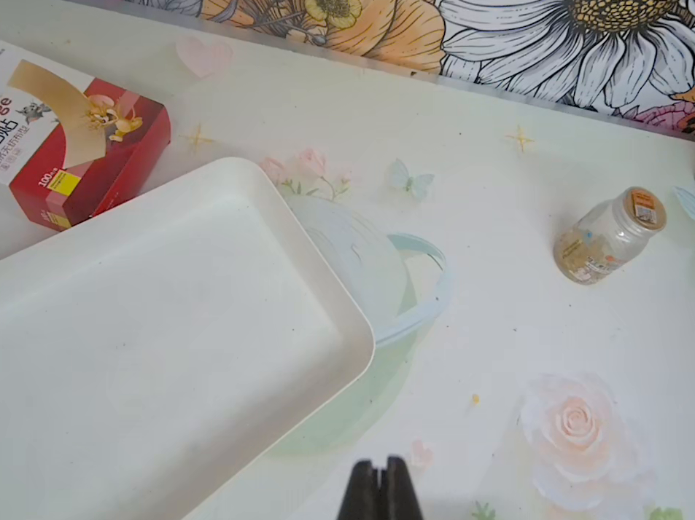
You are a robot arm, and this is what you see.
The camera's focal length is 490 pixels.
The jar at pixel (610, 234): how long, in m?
It's 0.102 m long.

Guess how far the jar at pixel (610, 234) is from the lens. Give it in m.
It's 0.411 m away.

